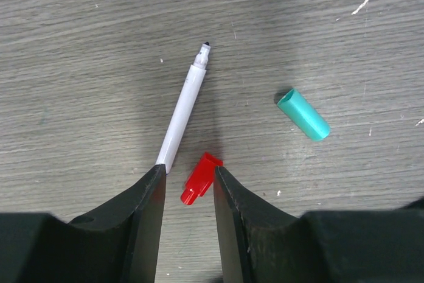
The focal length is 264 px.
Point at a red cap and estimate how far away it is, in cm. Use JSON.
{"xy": [198, 179], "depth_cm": 16.1}
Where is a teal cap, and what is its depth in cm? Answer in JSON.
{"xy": [304, 115], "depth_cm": 14.1}
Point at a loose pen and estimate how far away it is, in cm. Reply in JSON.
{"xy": [182, 116], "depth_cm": 15.0}
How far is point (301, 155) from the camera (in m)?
0.16
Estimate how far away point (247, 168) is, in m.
0.16
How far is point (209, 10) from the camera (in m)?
0.14
